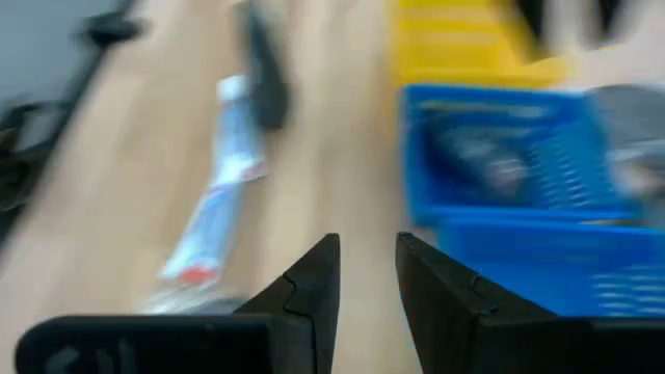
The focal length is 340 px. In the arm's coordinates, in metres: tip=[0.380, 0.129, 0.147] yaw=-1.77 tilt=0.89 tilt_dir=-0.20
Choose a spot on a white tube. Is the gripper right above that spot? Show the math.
White tube: pixel (213, 212)
Where the gripper would land: (346, 323)
Error right in the image ≈ -0.101 m
Error up in the image ≈ 0.075 m
Image right, in the arm's axes = (cos(yaw), sin(yaw)) = (cos(-1.77), sin(-1.77)) = (-0.198, -0.980)
Image up, in the arm's axes = (-sin(yaw), cos(yaw)) = (0.980, -0.198)
Move = error right * image right + error up * image up = -0.101 * (-0.198, -0.980) + 0.075 * (0.980, -0.198) = (0.093, 0.084) m
Target = tip + move = (0.380, 0.129) + (0.093, 0.084) = (0.473, 0.213) m
Distance to move = sqrt(0.093^2 + 0.084^2) = 0.125 m
Lined up (within 0.02 m)? 0.125 >= 0.02, so no
